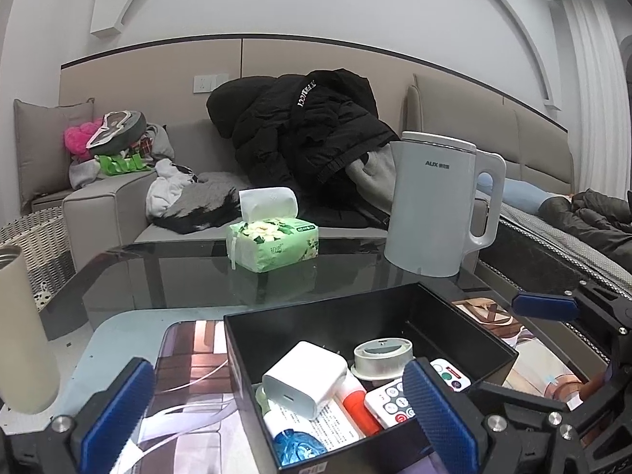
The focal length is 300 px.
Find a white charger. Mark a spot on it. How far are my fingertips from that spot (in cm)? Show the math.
Where the fingertips would meet: pixel (279, 351), depth ≈ 13.1 cm
White charger: pixel (306, 380), depth ≈ 17.7 cm
Forward = object depth − fingertip depth = 17.7 − 13.1 = 4.6 cm
Right of the fingertips ≈ 1.7 cm
Down from the fingertips ≈ 3.2 cm
Straight-line distance = √(forward² + right² + down²) = √(4.6² + 1.7² + 3.2²) = 5.9 cm
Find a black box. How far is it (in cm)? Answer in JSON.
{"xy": [378, 460], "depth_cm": 12.5}
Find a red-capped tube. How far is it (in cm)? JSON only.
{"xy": [356, 402], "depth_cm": 19.3}
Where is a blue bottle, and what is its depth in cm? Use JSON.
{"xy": [296, 445], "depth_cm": 14.7}
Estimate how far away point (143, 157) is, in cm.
108.1
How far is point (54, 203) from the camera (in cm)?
98.9
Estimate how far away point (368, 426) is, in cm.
17.7
